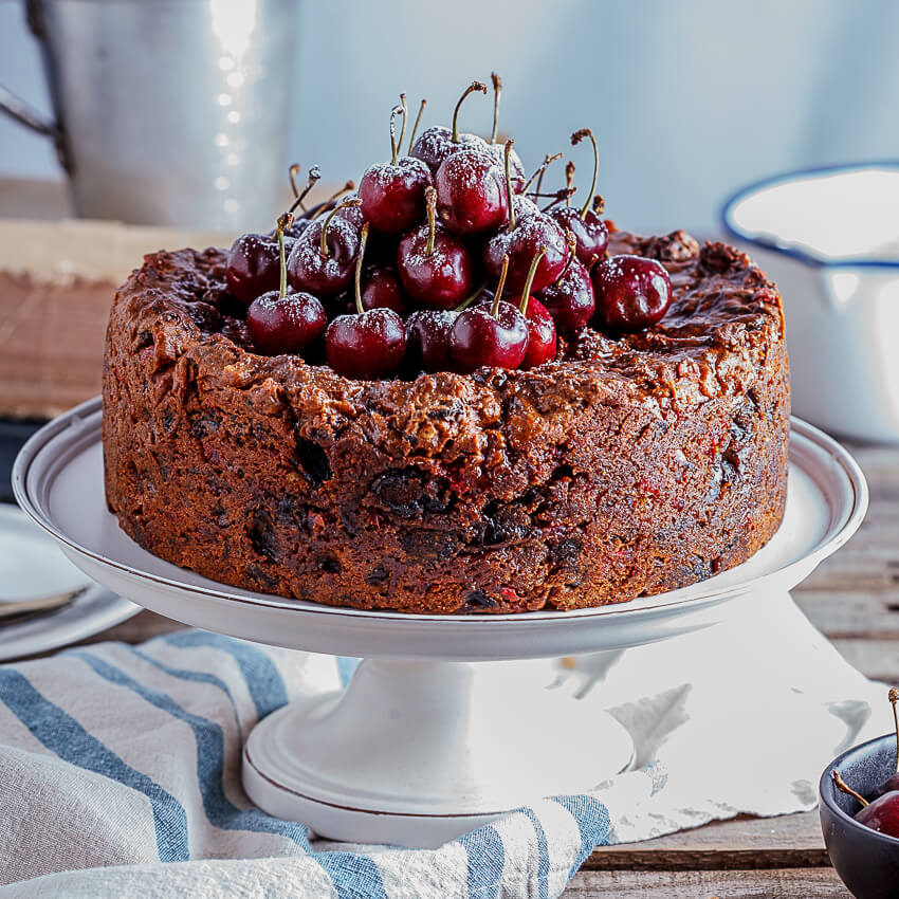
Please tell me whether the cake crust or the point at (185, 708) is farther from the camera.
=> the point at (185, 708)
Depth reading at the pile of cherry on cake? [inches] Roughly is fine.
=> 26 in
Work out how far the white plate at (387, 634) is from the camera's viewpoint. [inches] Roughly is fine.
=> 26 in
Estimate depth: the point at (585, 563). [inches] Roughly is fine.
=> 26 in
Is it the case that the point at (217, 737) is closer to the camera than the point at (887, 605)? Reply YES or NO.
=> YES
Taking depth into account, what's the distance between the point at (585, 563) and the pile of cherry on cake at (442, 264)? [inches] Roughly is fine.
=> 4 in
